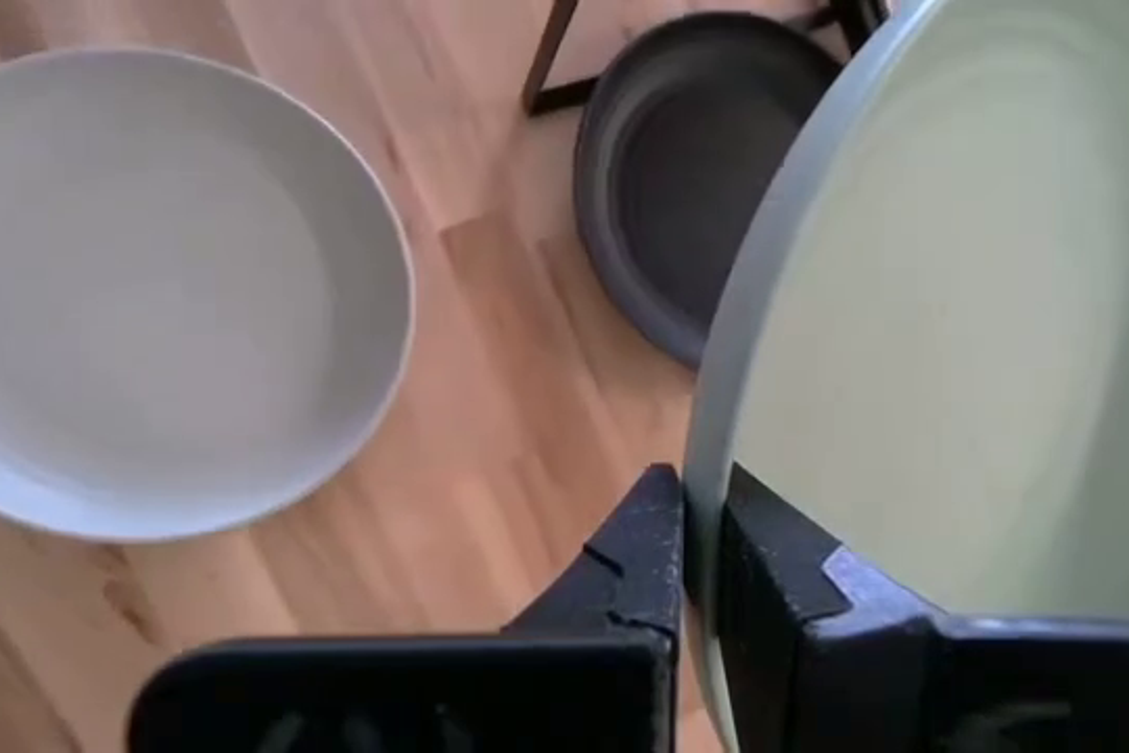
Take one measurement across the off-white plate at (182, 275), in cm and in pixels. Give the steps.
True span ≈ 19.6 cm
Opposite edges: (179, 55), (179, 536)
Apparent span = 536 − 55 = 481 px
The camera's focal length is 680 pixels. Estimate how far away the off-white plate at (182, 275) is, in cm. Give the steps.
Distance = focal length × true span / apparent span = 680 × 19.6 / 481 = 27.7 cm
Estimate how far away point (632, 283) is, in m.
0.349
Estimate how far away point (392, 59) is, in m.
0.326
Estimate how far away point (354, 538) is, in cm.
31.7
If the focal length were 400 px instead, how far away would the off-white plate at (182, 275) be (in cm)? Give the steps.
Distance = focal length × true span / apparent span = 400 × 19.6 / 481 = 16.3 cm
